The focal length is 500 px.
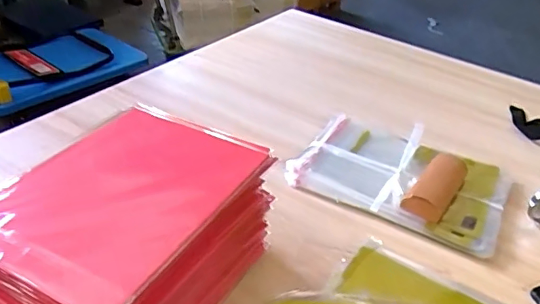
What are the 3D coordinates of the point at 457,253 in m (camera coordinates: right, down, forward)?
(0.273, 0.149, 0.724)

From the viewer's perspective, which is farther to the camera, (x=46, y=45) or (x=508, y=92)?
(x=46, y=45)

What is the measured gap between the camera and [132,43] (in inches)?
104.86

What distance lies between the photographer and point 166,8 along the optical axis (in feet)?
8.80

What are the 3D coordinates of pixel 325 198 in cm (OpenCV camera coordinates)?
(9.1, 7.6, 81.4)

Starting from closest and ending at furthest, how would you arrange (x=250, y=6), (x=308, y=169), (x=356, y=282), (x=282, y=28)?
(x=356, y=282) → (x=308, y=169) → (x=282, y=28) → (x=250, y=6)

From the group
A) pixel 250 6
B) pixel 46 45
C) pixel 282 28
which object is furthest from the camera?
pixel 250 6

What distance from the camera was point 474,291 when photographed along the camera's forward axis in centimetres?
66.9

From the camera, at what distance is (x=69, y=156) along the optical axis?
1.850 feet

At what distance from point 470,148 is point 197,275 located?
0.70 metres

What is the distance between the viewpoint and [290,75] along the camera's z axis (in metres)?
1.13

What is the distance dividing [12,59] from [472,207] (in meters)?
2.12

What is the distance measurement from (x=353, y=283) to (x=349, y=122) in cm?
41.0

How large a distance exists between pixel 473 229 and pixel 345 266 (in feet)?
0.74

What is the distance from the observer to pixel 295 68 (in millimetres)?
1158

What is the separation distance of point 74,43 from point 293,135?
1798 millimetres

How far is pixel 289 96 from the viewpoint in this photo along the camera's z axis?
42.38 inches

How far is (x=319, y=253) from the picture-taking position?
2.332 feet

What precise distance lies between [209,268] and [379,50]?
2.538ft

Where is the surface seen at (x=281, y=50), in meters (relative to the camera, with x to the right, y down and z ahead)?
(0.028, -0.247, 1.232)

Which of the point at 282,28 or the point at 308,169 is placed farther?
the point at 282,28

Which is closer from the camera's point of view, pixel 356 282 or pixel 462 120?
pixel 356 282

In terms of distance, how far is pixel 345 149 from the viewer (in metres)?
0.93
